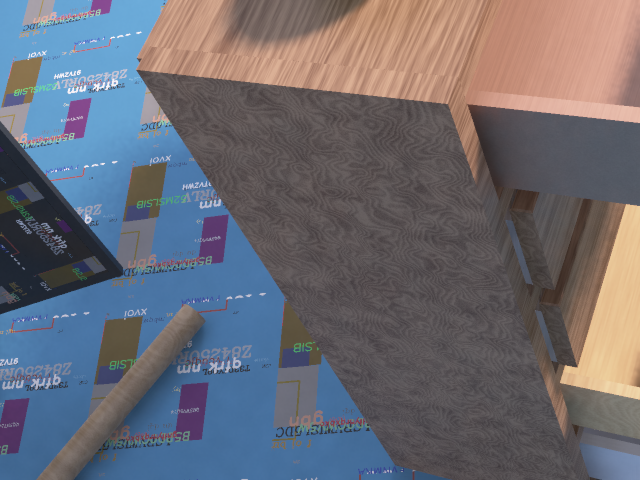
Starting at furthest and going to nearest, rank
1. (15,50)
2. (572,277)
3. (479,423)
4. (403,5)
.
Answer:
(15,50), (479,423), (572,277), (403,5)

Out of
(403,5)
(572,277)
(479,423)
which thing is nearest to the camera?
(403,5)

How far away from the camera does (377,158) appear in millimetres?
558

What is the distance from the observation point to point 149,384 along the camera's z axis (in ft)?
3.452

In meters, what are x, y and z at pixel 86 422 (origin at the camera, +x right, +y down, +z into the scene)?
(-0.201, 0.157, 1.038)

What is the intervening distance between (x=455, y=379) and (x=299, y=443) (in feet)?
0.885

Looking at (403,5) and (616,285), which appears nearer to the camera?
(403,5)

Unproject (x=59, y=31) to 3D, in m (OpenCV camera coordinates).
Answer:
(-0.296, -0.237, 1.367)

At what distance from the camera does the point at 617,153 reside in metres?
0.527

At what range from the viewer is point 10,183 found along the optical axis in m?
0.915

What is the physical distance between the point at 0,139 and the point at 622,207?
0.442m

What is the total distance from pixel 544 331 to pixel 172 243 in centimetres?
52.2

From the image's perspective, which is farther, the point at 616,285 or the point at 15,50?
the point at 15,50

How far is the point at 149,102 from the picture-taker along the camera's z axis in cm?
126.1

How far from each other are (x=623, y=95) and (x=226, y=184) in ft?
0.682

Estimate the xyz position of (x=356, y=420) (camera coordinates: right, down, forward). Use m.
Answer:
(0.030, 0.148, 0.987)

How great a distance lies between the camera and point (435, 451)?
2.921 ft

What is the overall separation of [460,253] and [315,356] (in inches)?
17.33

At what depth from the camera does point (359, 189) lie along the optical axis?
23.20 inches

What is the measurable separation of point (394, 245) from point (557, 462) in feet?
0.885

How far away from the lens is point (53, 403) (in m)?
1.090

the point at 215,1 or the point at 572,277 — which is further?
the point at 572,277

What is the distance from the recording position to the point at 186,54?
1.847 ft
